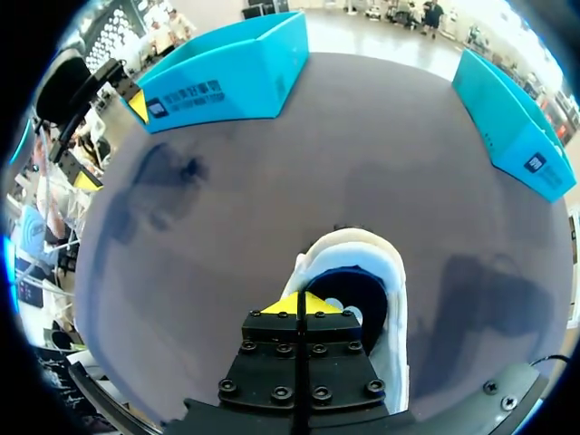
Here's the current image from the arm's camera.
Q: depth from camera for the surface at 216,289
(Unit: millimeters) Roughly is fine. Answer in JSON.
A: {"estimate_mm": 198}
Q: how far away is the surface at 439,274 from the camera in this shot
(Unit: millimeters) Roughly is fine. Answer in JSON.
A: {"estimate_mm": 176}
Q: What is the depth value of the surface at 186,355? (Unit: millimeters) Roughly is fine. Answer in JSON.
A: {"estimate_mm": 170}
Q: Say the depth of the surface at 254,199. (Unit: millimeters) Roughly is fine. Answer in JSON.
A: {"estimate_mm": 230}
